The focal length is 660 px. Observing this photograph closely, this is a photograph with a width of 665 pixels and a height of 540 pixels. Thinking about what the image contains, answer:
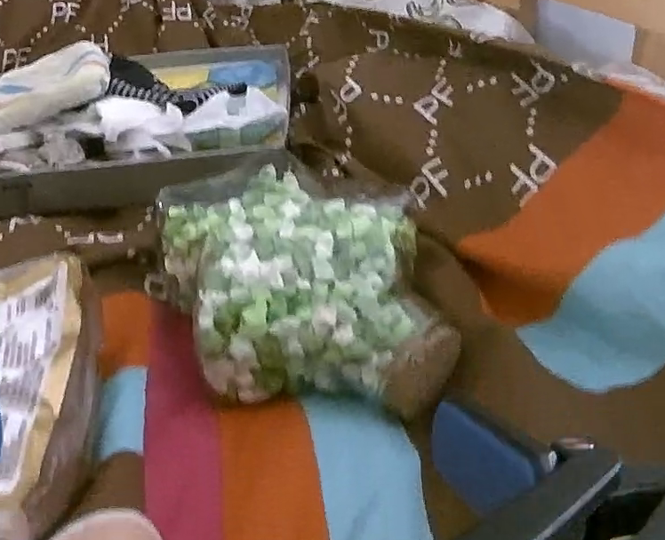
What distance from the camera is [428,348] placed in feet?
1.049

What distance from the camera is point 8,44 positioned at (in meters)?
0.756

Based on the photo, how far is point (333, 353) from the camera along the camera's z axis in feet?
1.046

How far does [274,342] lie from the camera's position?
0.315 metres
